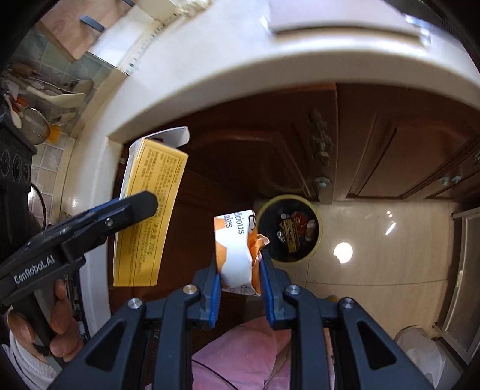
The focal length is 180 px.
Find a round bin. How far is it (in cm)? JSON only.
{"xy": [289, 229], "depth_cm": 76.9}
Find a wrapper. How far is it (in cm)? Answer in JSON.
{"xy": [238, 252], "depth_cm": 10.1}
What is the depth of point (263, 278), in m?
0.092
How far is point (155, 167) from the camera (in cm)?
12.3
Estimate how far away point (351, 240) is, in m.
0.701
